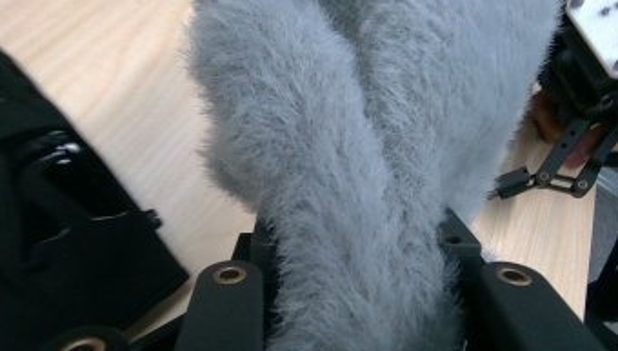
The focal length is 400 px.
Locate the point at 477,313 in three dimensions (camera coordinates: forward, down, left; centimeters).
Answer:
(7.4, 2.6, -3.2)

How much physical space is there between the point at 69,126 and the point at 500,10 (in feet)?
0.739

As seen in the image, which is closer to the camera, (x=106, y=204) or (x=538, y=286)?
(x=538, y=286)

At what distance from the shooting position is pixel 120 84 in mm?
255

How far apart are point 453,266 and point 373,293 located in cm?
1.9

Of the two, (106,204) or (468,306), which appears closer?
(468,306)

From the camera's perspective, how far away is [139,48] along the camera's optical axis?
272 mm

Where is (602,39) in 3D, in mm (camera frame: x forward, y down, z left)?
(221, -77, -165)

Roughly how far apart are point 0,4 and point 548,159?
37.1 centimetres

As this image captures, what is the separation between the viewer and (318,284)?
0.077 meters

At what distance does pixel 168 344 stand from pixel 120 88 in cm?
22.7

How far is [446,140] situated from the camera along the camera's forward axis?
8.9cm

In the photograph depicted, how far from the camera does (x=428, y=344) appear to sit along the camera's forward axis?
76 millimetres

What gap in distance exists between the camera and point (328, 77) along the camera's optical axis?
0.085 m

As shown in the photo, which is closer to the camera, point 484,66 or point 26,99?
point 484,66

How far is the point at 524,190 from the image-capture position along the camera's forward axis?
0.266 m

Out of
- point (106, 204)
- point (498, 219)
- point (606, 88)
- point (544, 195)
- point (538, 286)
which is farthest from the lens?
point (544, 195)

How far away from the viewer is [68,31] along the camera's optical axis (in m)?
0.262

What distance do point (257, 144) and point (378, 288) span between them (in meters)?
0.039

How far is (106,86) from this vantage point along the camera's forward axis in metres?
0.252

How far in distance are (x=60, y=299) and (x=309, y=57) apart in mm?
168

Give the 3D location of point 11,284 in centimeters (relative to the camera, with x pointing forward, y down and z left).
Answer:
(17.6, 4.9, 13.4)

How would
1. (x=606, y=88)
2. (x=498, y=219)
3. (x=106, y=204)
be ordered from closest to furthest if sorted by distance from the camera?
(x=106, y=204) < (x=606, y=88) < (x=498, y=219)
